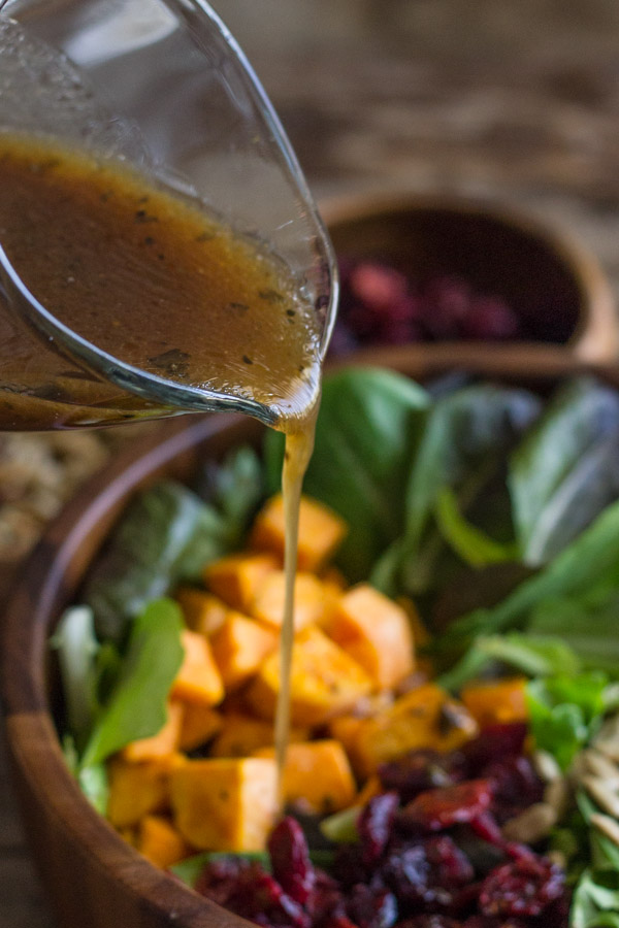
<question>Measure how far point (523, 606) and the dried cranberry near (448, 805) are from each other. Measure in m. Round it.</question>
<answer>0.06 m.</answer>
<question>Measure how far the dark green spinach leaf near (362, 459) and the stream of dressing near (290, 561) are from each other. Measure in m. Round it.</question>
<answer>0.08 m.</answer>
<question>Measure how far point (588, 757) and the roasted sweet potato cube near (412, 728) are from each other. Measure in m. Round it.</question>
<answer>0.04 m.</answer>
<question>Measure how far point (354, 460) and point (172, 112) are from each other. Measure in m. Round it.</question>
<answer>0.10 m.</answer>
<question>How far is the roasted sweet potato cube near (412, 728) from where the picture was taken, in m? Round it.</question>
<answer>0.31 m.</answer>
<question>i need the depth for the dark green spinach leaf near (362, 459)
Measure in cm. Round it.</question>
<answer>36 cm.</answer>
